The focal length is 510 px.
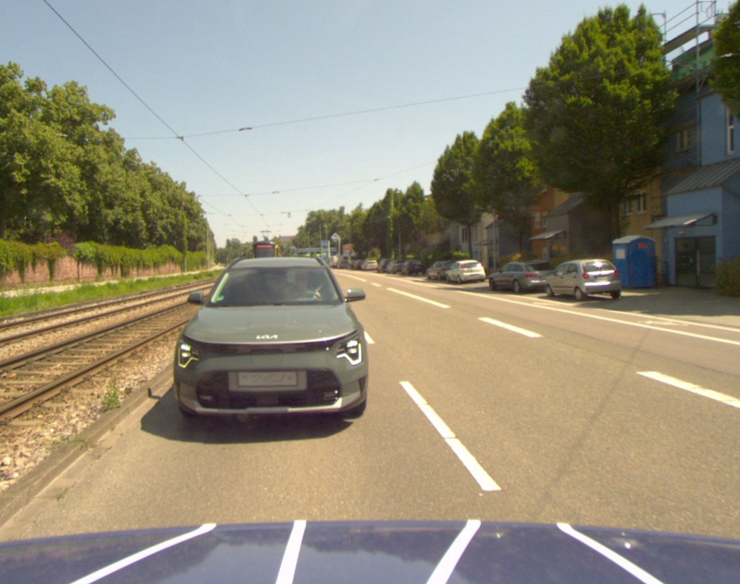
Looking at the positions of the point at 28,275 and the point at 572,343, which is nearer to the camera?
the point at 572,343

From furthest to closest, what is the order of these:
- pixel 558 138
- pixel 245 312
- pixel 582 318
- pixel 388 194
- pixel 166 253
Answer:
pixel 388 194 > pixel 166 253 > pixel 558 138 > pixel 582 318 > pixel 245 312

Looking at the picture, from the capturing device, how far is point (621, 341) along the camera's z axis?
34.1 feet

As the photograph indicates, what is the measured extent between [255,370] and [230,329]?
2.72ft

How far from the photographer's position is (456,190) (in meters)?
46.3

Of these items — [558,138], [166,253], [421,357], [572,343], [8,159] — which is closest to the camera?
[421,357]

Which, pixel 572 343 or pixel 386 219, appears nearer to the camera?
pixel 572 343

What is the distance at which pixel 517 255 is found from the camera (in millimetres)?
35785

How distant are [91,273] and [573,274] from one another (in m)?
31.9

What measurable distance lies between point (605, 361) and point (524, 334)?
8.44ft

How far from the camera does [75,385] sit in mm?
6452

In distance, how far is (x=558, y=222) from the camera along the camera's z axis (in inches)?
1310

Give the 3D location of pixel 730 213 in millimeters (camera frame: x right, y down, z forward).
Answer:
(12915, -2957, 20750)

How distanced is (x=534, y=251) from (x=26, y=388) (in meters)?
32.9

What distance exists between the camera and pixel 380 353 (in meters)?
9.00

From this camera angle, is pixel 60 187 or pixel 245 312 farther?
pixel 60 187

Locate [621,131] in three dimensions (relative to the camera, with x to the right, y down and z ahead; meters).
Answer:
(11.40, -7.51, 25.36)

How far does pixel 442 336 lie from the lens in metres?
10.9

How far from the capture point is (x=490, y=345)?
32.0 feet

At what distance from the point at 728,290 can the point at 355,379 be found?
724 inches

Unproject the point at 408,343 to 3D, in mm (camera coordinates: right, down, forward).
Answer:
(639, 949, 10009)

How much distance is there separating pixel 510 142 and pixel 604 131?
12329 millimetres

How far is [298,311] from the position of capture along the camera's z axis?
6.32 meters
